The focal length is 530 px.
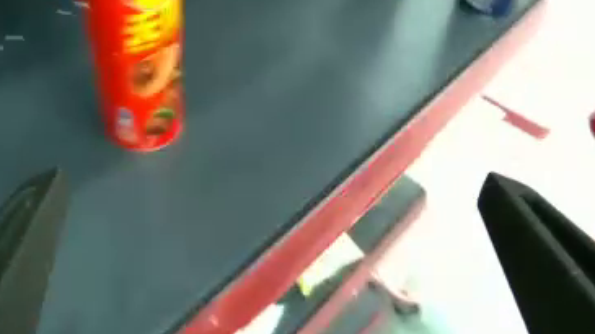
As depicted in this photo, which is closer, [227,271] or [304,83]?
[227,271]

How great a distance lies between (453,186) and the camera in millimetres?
1706

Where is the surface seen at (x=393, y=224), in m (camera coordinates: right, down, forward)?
(0.167, 0.103, 0.967)

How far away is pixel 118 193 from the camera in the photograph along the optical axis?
0.414 m

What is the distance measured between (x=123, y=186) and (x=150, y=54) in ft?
0.364

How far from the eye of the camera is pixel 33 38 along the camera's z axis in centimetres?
47.9

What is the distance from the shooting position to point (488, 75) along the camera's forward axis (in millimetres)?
609

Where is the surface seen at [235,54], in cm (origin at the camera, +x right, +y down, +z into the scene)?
(-6.4, -11.2, 54.3)

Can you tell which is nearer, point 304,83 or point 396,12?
point 304,83

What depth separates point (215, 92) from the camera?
0.505m

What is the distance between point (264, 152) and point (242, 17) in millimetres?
196

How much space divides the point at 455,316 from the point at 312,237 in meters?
1.167

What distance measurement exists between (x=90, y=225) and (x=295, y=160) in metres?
0.178

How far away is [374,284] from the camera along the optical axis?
1.346 meters

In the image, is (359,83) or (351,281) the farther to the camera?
(351,281)

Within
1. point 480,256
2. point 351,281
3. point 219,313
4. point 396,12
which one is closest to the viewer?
point 219,313

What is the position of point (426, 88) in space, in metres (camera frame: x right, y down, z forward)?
(0.122, -0.074, 0.542)

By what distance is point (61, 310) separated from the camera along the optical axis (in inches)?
13.51

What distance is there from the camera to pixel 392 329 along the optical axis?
1.394m

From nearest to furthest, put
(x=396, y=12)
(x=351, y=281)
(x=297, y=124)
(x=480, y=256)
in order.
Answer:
(x=297, y=124)
(x=396, y=12)
(x=351, y=281)
(x=480, y=256)

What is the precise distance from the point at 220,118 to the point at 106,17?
0.155m

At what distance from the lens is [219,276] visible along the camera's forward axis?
1.241 ft

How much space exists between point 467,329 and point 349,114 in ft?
3.728
